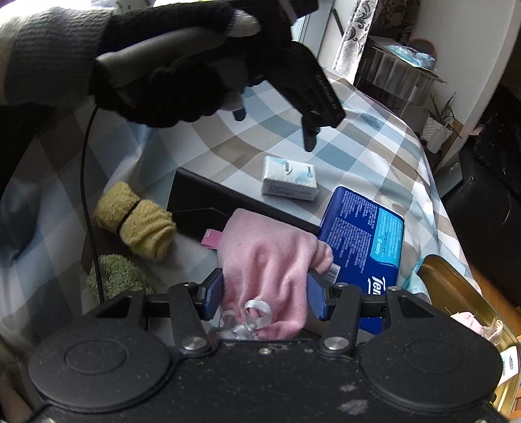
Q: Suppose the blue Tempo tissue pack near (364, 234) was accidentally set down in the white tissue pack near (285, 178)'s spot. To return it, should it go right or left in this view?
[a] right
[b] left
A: a
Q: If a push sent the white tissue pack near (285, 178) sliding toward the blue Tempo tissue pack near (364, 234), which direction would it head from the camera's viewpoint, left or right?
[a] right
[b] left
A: a
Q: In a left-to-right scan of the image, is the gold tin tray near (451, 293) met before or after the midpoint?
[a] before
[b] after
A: b
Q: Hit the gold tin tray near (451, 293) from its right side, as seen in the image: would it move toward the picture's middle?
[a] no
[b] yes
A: b
